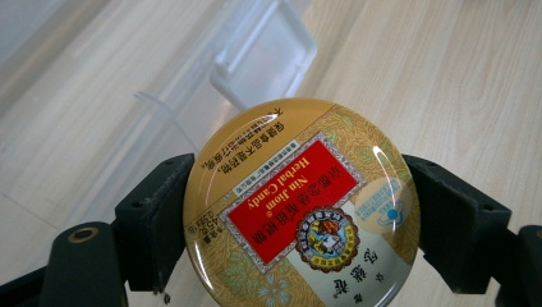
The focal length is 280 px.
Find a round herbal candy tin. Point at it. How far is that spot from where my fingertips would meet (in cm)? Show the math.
Where the fingertips would meet: at (294, 172), depth ≈ 11.4 cm
Round herbal candy tin: at (302, 207), depth ≈ 7.5 cm
Forward = object depth - fingertip depth = 7.5 - 11.4 = -3.9 cm
Right of the fingertips ≈ -0.1 cm
Down from the fingertips ≈ 0.7 cm
Distance = sqrt(forward^2 + right^2 + down^2) = sqrt((-3.9)^2 + (-0.1)^2 + 0.7^2) = 4.0 cm
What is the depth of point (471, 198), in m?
0.068
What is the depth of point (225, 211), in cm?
7.6
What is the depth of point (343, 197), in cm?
7.6
